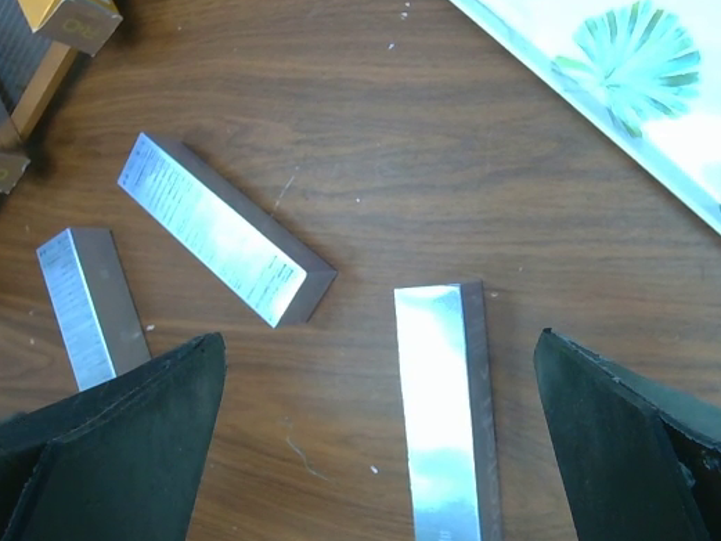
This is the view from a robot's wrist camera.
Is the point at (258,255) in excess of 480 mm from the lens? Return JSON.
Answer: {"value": false}
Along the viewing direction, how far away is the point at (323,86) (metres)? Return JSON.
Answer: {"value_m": 0.363}
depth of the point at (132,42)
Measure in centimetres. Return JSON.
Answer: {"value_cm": 44.1}
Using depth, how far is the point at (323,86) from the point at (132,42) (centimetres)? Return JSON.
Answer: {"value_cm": 18.6}
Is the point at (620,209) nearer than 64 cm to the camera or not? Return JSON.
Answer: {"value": true}
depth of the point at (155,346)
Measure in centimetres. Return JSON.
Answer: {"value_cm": 43.8}
